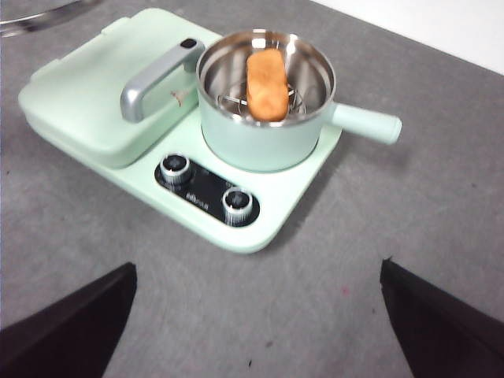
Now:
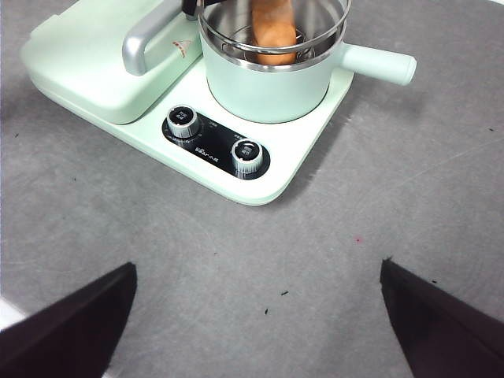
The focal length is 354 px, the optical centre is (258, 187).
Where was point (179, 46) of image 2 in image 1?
[176, 96]
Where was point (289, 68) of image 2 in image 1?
[281, 124]
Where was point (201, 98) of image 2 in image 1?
[195, 145]
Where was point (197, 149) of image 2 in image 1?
[188, 195]
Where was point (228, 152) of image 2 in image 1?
[219, 200]
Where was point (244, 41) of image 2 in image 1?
[238, 96]
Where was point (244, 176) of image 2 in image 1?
[233, 224]
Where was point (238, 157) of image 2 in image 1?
[228, 205]
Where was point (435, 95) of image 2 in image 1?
[420, 150]
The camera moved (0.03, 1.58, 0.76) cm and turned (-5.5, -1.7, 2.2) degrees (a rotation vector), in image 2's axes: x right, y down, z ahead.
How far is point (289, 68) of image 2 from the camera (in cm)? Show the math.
In image 1: (281, 124)
Lens distortion: small
Corrected for the turn = (281, 124) rotated by (5.5, 1.7, -2.2) degrees = (289, 87)
Shift in y = 87 - 68 = 19 px
Pixels from centre = 87 - 187 = -100 px
Depth = (focal length * move down - pixels from centre * move ahead) / shift = (354 * 1.58 - (-100) * 0.76) / 19 = (559.32 - (-76)) / 19 = 635.32 / 19 = 33.4 cm
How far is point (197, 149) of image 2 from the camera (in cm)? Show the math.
In image 1: (188, 195)
Lens distortion: small
Corrected for the turn = (188, 195) rotated by (5.5, 1.7, -2.2) degrees = (198, 164)
Shift in y = 164 - 149 = 15 px
Pixels from centre = 164 - 187 = -23 px
Depth = (focal length * move down - pixels from centre * move ahead) / shift = (354 * 1.58 - (-23) * 0.76) / 15 = (559.32 - (-17.48)) / 15 = 576.8 / 15 = 38.5 cm
